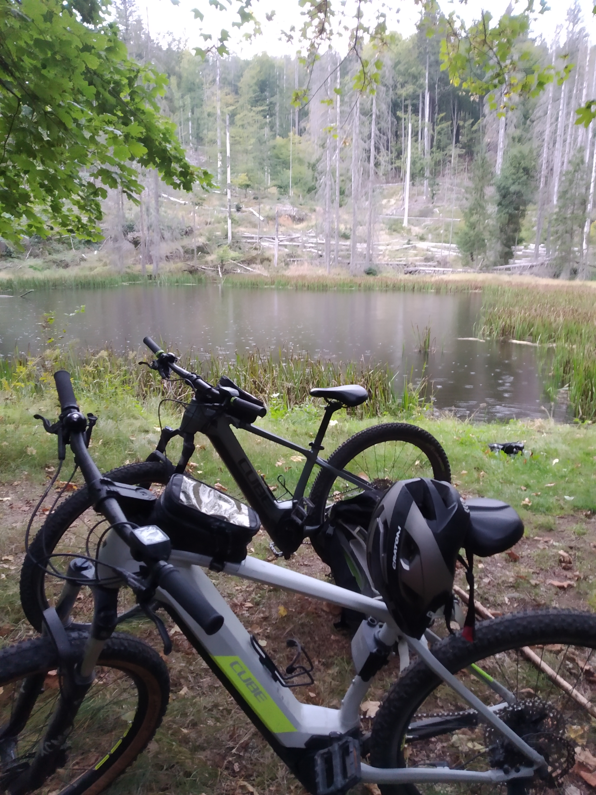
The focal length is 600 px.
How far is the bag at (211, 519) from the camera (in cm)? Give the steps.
Endpoints: (158, 498), (250, 541)
Real size ≈ 19.5 cm
Size in pixels = √((250 - 158)² + (541 - 498)²) = 102 px
Depth = focal length × real size / size in pixels = 600 × 19.5 / 102 = 114.7 cm
